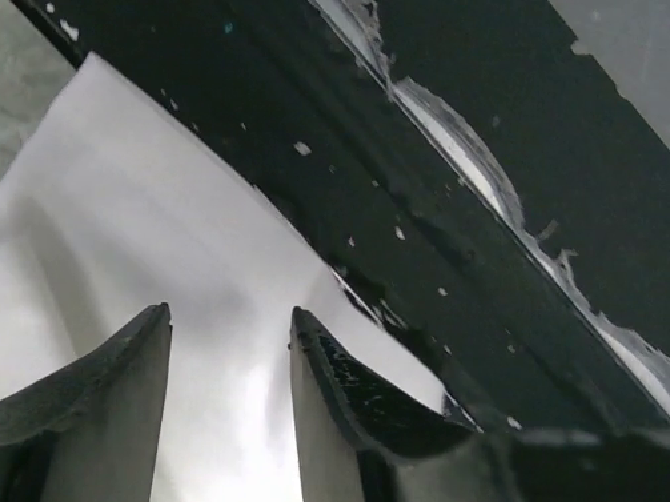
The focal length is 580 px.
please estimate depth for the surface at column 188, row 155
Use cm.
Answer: I'd estimate 16.5 centimetres.
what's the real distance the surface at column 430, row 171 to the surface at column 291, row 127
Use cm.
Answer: I'd say 4.6 centimetres.
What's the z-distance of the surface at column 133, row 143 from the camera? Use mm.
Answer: The surface at column 133, row 143 sits about 161 millimetres away.
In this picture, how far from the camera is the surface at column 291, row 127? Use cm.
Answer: Maybe 17.7 centimetres.
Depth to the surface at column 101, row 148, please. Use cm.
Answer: That's 16.0 centimetres.
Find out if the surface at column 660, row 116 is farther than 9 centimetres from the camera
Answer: Yes.
